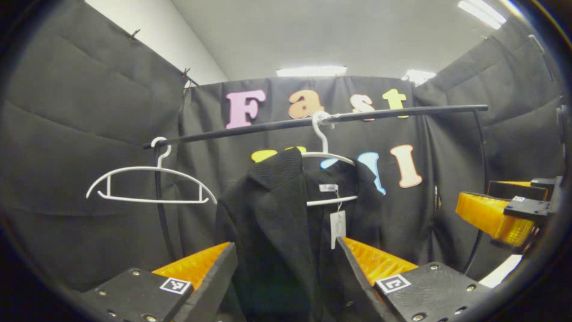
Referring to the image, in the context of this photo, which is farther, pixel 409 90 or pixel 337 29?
pixel 337 29

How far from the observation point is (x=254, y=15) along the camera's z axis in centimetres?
158.4

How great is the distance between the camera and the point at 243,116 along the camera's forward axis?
4.174 ft

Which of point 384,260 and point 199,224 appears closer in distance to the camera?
point 384,260

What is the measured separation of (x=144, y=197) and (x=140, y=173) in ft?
0.514

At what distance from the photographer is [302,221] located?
0.267 m

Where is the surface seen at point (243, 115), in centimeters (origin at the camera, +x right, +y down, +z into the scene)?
(-29.3, -35.7, 127.5)

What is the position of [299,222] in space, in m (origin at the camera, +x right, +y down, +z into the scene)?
(0.020, 0.101, 0.263)

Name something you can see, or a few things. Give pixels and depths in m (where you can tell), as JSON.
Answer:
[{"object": "black jacket", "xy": [284, 251], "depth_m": 0.225}, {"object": "empty hanger", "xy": [148, 185]}, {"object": "white hanger", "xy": [325, 143]}]

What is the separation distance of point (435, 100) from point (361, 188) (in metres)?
1.231

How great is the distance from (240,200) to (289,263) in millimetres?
120

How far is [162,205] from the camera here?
479 mm

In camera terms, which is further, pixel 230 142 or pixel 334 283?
pixel 230 142

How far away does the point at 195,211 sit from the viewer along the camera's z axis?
3.683 ft

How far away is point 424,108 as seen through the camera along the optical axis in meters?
0.358

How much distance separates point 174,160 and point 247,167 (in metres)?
0.512

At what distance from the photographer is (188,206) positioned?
1.126 m

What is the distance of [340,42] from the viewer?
2044 millimetres
